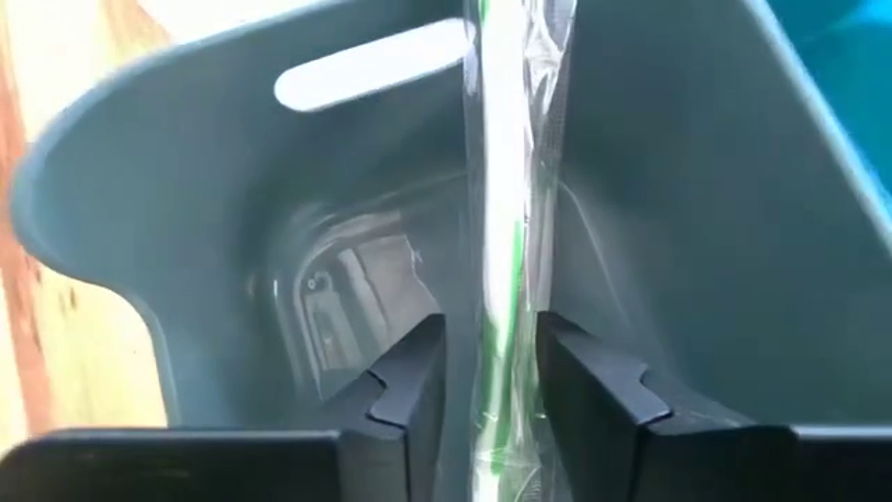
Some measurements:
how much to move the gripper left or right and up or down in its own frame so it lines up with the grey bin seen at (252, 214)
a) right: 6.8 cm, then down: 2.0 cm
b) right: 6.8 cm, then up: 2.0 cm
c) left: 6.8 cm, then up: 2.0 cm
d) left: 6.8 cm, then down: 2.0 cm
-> c)
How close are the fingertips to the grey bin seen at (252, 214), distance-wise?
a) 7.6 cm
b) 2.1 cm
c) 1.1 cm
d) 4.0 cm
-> a)
